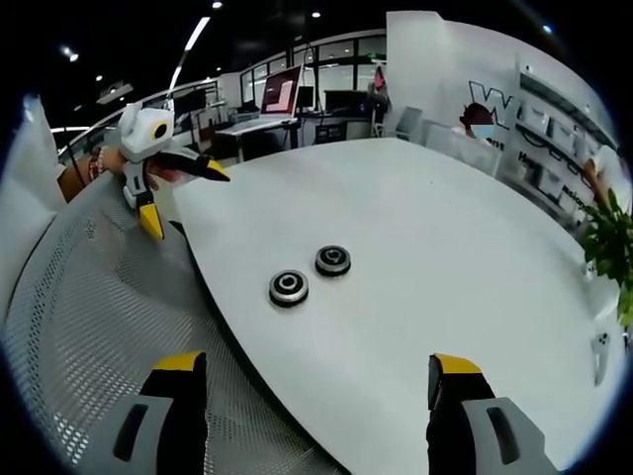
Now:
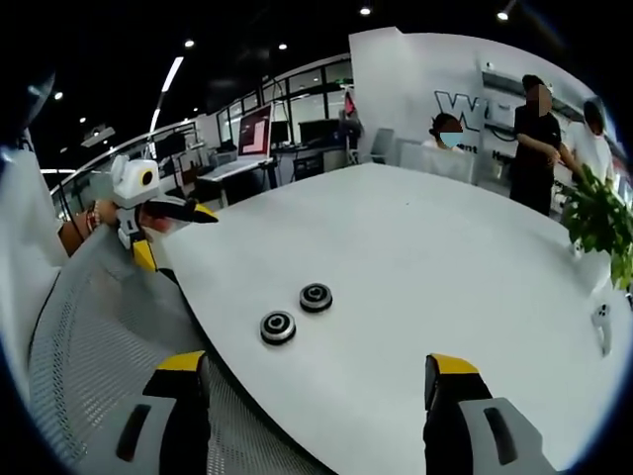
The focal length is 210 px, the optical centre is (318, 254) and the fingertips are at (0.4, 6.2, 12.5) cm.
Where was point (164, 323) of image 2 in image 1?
[167, 277]
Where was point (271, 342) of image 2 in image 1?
[280, 304]
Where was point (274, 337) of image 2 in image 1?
[284, 299]
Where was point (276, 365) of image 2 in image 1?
[283, 330]
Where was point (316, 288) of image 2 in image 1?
[335, 251]
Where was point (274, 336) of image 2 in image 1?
[284, 298]
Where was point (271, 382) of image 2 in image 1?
[275, 348]
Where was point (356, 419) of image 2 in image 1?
[362, 401]
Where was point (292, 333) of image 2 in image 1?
[303, 295]
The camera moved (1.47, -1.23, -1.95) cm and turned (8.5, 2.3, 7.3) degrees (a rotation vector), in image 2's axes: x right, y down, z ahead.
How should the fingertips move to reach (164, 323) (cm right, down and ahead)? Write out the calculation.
Match in image 1: (167, 277)
Lens distortion: too large to triangulate
Depth ≈ 22.4 cm
Right of the camera ≈ -21.6 cm
Down from the camera ≈ 9.6 cm
From the fingertips = (right, down, depth) − fingertips = (-21.6, 9.6, 22.4) − (0.4, 6.2, 12.5) = (-22.0, 3.4, 9.9) cm
Is that point where the fingertips would close? no
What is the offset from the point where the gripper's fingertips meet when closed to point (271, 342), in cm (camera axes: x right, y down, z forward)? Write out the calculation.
Match in image 1: (280, 304)
Lens distortion: small
Corrected for the turn = (280, 304) rotated by (-8.5, -2.3, -7.3) degrees = (278, 344)
Shift in x = 278 − 271 = 7 px, too small to triangulate
Depth ≈ 22.5 cm
Right of the camera ≈ -5.5 cm
Down from the camera ≈ 10.3 cm
From the fingertips = (right, down, depth) − fingertips = (-5.5, 10.3, 22.5) − (0.4, 6.2, 12.5) = (-5.9, 4.1, 10.0) cm
Is that point where the fingertips would close? no
